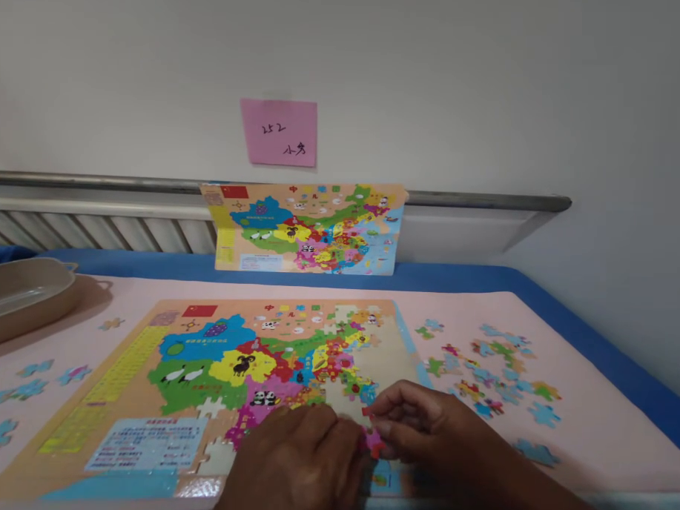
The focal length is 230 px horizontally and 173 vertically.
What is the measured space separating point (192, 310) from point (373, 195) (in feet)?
1.50

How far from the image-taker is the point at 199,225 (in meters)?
0.56

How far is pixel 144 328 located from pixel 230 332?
150mm

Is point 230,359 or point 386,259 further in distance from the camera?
point 386,259

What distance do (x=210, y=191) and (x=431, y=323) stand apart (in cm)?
54.8

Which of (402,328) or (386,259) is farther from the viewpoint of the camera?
(386,259)

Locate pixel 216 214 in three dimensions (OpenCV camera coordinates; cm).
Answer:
(-27.9, -12.2, 51.2)

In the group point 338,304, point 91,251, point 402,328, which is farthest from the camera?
point 91,251

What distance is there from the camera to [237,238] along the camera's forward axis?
54.8 cm

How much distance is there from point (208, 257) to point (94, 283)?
239 mm

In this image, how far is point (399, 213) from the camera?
0.51 m

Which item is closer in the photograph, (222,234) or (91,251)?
(222,234)

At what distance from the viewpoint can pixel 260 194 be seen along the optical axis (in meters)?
0.47

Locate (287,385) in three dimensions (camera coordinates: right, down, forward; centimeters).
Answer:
(-6.9, 22.7, 29.9)

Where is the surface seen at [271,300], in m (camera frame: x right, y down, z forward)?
(-0.135, 0.120, 0.450)

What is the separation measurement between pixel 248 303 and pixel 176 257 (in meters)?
0.34

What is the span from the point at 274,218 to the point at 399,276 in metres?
0.34

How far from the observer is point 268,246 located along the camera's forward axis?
552 mm

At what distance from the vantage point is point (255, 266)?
553mm

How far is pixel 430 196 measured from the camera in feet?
1.67

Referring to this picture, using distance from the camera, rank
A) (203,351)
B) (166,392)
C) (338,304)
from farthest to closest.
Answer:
1. (338,304)
2. (203,351)
3. (166,392)

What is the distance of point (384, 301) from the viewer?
18.38 inches

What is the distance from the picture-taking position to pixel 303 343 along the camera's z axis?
1.185 ft
